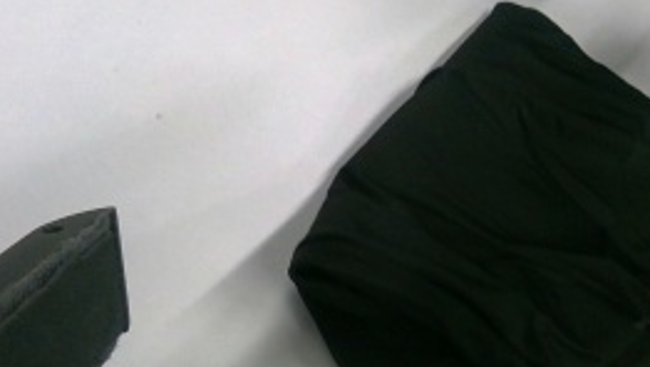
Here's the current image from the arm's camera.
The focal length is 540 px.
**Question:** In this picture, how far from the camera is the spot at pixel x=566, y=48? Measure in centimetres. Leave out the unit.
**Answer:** 26.1

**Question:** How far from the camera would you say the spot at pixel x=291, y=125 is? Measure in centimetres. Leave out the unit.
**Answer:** 18.5

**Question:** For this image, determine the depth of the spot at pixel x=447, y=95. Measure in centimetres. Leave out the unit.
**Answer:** 21.1

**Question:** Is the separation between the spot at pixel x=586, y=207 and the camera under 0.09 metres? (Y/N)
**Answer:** N

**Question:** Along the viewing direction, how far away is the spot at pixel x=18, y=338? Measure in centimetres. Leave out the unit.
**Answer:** 6.2

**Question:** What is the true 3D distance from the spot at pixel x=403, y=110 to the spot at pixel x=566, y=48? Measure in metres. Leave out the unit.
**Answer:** 0.118

